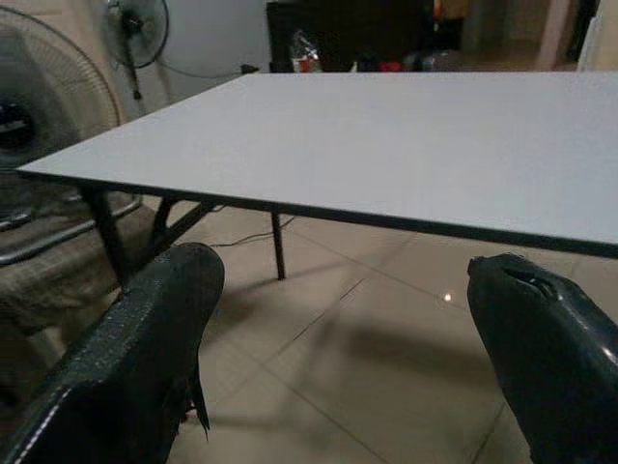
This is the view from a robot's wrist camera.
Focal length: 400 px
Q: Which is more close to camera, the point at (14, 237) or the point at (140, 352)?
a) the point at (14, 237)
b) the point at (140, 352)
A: b
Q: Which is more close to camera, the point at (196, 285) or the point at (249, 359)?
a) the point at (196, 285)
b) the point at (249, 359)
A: a
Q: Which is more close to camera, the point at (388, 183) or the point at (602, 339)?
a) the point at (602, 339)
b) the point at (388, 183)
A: a
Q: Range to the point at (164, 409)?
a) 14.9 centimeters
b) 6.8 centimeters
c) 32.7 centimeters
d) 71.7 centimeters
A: b
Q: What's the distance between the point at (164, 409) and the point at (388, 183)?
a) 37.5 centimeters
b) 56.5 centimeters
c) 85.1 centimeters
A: a
